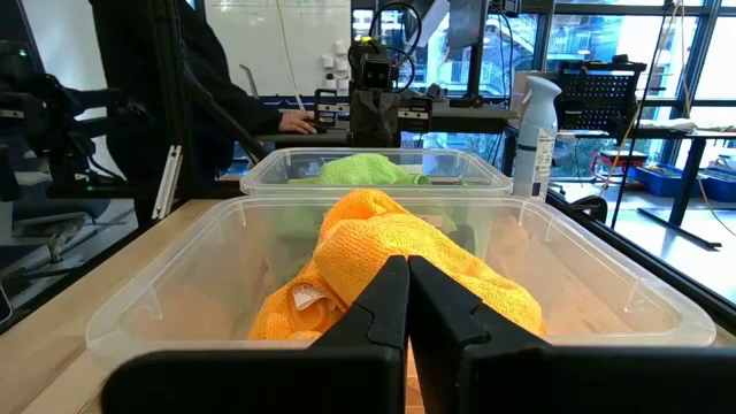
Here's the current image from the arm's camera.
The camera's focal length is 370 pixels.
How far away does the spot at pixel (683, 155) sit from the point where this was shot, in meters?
3.484 meters
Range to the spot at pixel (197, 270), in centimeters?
21.9 centimeters
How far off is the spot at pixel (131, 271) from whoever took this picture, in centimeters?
47.7 centimeters
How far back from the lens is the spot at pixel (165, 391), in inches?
1.4 inches
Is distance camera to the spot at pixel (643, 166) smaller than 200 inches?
yes
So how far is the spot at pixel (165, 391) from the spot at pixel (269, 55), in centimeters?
351.8 centimeters
